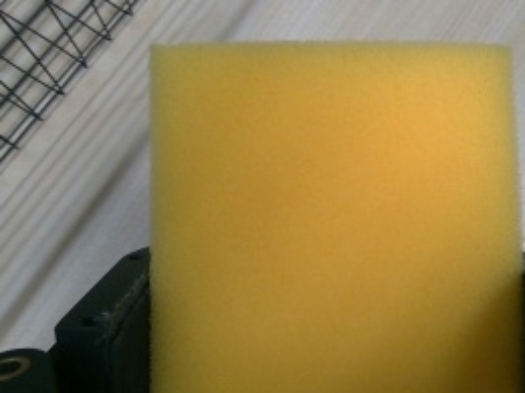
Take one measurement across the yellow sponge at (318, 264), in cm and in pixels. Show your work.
Physical size ~ 6.5 cm
Edges: (152, 264), (519, 264)
Size in pixels = 519 - 152 = 367 px
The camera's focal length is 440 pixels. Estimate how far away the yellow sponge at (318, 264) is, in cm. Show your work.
Distance from the camera = focal length * physical size / size in pixels = 440 * 6.5 / 367 = 7.8 cm
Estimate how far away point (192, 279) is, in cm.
7.3
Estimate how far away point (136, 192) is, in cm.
15.6
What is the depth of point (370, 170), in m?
0.071
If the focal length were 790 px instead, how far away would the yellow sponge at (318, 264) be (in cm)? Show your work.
Distance from the camera = focal length * physical size / size in pixels = 790 * 6.5 / 367 = 14.0 cm
